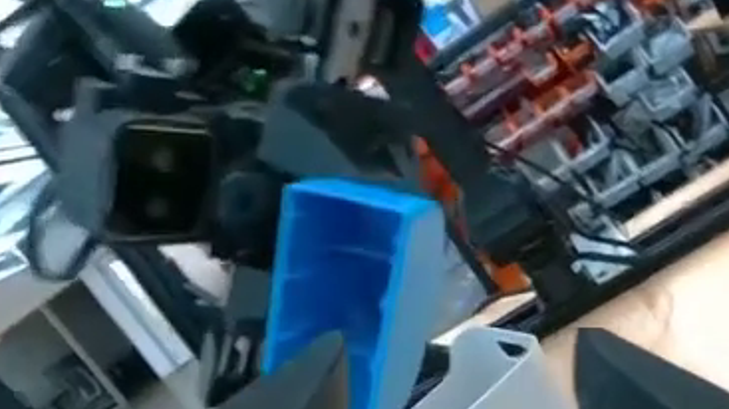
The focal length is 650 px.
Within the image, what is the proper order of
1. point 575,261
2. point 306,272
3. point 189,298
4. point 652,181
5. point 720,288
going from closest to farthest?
point 306,272, point 720,288, point 575,261, point 189,298, point 652,181

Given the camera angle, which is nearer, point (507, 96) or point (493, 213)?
point (493, 213)

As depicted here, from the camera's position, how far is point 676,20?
2011 mm

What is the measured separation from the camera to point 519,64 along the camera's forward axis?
2195 millimetres

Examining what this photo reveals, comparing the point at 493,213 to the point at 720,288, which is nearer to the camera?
the point at 720,288

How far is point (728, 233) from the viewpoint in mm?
596

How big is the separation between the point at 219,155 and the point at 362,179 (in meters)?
0.07

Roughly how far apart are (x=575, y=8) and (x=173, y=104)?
201.9 centimetres

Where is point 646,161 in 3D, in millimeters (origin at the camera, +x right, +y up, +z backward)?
(946, 142, -2107)

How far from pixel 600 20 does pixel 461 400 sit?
5.826ft

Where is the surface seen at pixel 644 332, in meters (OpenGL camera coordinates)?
(0.243, -0.111, -0.536)

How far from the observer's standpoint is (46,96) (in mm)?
281

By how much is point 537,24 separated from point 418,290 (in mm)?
2127

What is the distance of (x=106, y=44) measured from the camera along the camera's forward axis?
28.0 centimetres

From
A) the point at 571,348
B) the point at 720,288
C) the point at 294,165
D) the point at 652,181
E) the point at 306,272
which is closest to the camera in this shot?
the point at 306,272

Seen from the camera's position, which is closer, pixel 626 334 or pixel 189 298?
pixel 626 334

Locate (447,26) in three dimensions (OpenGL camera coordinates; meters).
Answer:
(0.293, 0.613, -2.250)

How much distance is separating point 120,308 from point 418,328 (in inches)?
206.24

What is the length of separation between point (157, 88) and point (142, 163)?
0.154ft

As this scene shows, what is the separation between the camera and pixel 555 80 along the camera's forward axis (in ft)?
7.14

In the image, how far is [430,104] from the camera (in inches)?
24.59

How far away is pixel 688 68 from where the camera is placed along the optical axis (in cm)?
203.5

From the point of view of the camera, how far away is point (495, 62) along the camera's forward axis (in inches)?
87.07
